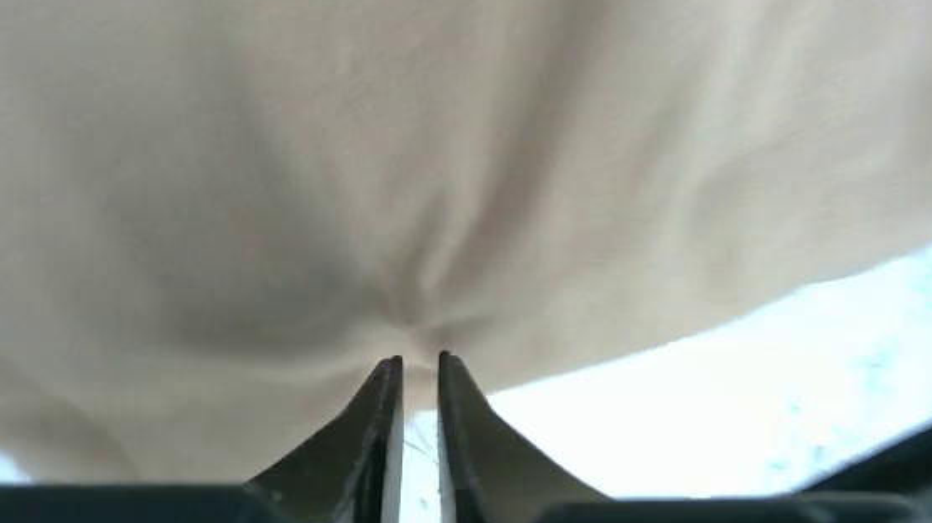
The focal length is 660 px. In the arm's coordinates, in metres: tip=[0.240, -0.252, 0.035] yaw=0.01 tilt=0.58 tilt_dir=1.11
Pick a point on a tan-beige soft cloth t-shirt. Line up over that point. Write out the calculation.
Tan-beige soft cloth t-shirt: at (227, 146)
Going straight down, the gripper lands at: (392, 331)
Gap right in the image ~ -0.037 m
Gap up in the image ~ 0.049 m
Image right, in the arm's axes = (cos(yaw), sin(yaw)) = (cos(0.01), sin(0.01)) = (1.000, 0.010)
Image up, in the arm's axes = (-sin(yaw), cos(yaw)) = (-0.010, 1.000)
Move = gap right * image right + gap up * image up = -0.037 * (1.000, 0.010) + 0.049 * (-0.010, 1.000) = (-0.037, 0.049) m
Target = tip + move = (0.240, -0.252) + (-0.037, 0.049) = (0.203, -0.203) m
Distance to move = sqrt((-0.037)**2 + 0.049**2) = 0.061 m
Lined up before the move (within 0.02 m)? 0.061 >= 0.02, so no
